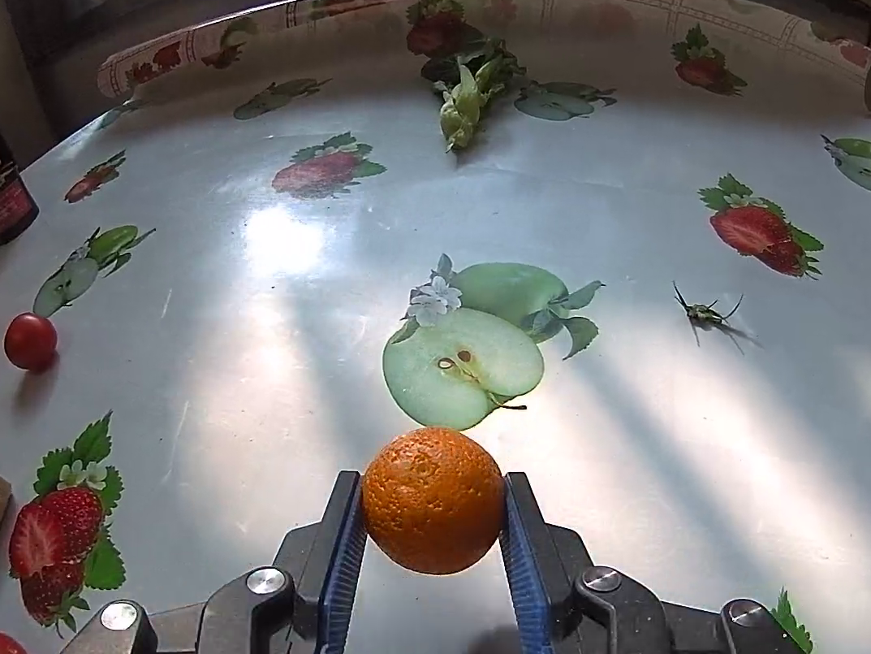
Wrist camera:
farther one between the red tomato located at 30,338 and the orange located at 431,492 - the red tomato
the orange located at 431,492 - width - 3 centimeters
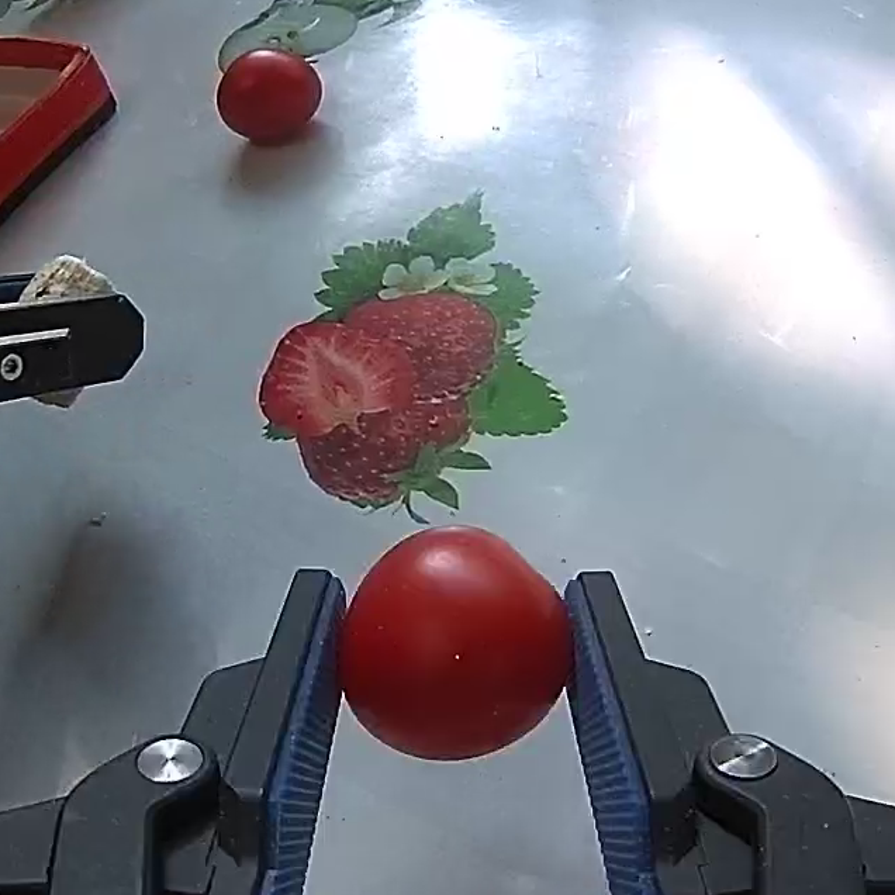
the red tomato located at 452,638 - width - 3 centimeters
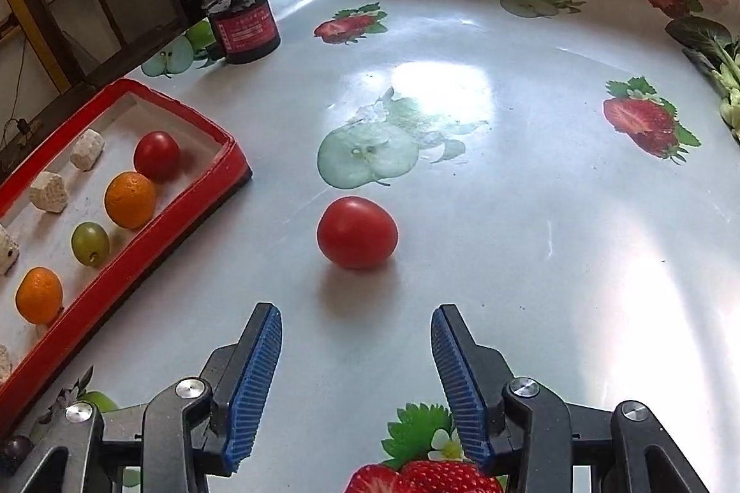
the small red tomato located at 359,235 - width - 3 centimeters
